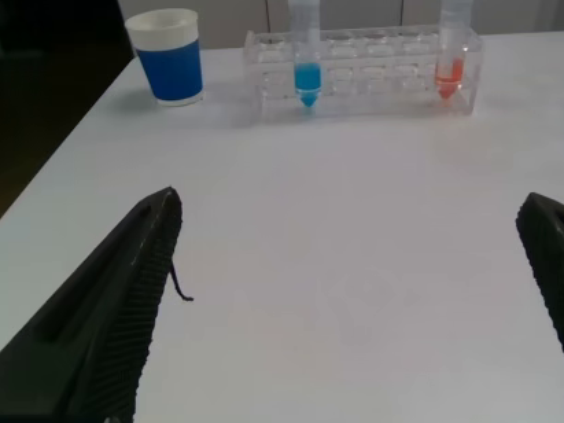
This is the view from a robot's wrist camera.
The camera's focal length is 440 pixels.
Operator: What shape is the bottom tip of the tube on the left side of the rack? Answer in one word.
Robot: Conical
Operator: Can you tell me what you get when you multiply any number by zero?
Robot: Always zero
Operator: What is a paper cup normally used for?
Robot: Holding drinks
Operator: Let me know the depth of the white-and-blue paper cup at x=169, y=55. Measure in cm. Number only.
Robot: 48.8
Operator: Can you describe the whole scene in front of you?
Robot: I see a white tabletop with a blue and white cup at the back left and a clear rack beside it. The rack holds two clear tubes, one with blue contents and one with red. My two dark gripper fingers are at the left and right edges, and the middle of the table is mostly empty.
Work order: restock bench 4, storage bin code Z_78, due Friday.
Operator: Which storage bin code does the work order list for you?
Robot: The storage bin code is Z_78.
